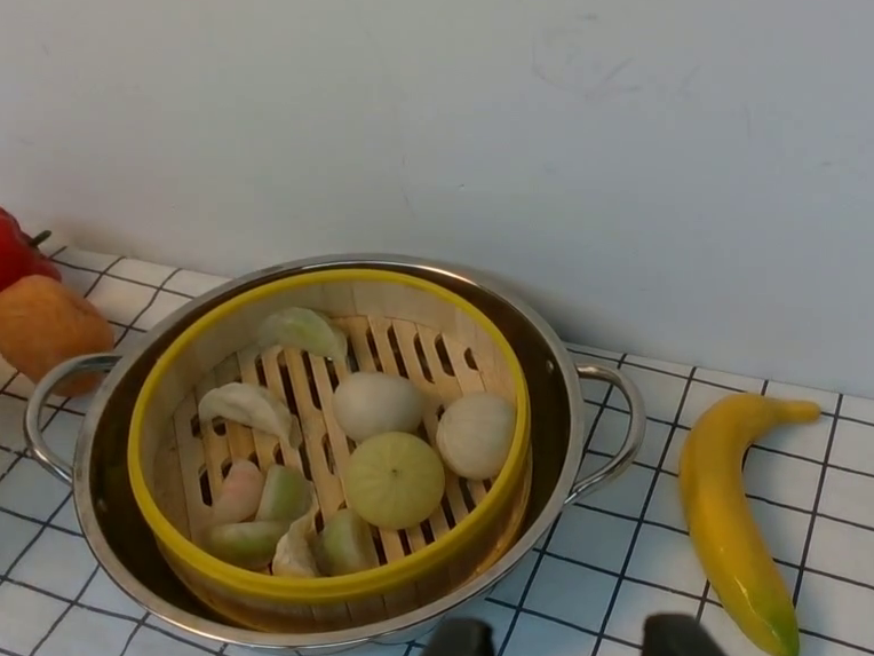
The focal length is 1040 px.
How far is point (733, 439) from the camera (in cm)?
61.9
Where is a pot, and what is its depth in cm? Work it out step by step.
Position in the image: (116, 531)
Endpoints: (113, 580), (533, 311)
Size in the image = sqrt((533 - 113)^2 + (580 - 311)^2) = 499 px
Actual size: about 27.7 cm
Distance = focal length * actual size / size in the image = 1040 * 27.7 / 499 = 57.7 cm
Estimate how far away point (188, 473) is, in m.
0.616
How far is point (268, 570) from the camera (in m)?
0.566
